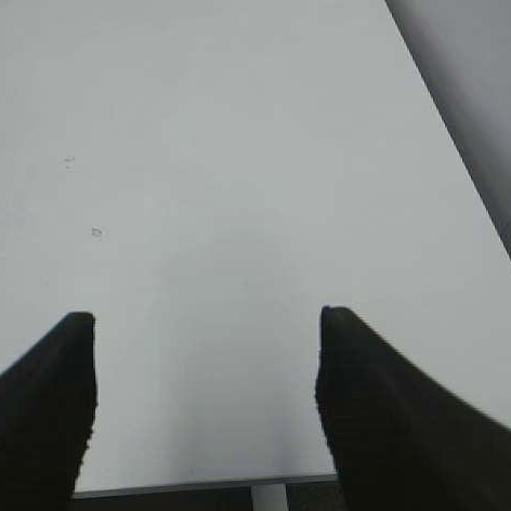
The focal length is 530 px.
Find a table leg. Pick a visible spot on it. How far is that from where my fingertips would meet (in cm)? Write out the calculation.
Where the fingertips would meet: at (210, 351), depth: about 12.1 cm
Table leg: at (270, 502), depth: about 33.3 cm
Forward = object depth - fingertip depth = 33.3 - 12.1 = 21.2 cm
Right of the fingertips: about 3.5 cm
Down from the fingertips: about 13.8 cm
Distance = sqrt(forward^2 + right^2 + down^2) = sqrt(21.2^2 + 3.5^2 + 13.8^2) = 25.5 cm
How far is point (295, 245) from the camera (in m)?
0.41
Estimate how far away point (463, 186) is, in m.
0.45
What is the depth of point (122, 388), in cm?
33.6
